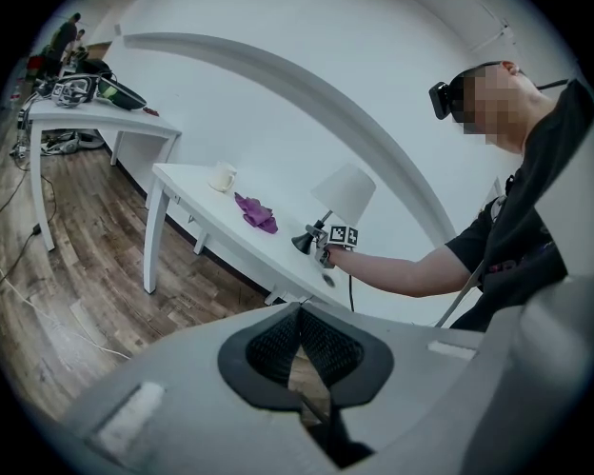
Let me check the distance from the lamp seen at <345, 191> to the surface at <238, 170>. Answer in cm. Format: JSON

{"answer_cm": 73.4}

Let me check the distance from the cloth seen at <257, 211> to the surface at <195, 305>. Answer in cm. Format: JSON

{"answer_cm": 77.0}

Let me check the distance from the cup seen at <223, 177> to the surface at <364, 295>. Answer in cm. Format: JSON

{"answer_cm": 130.1}

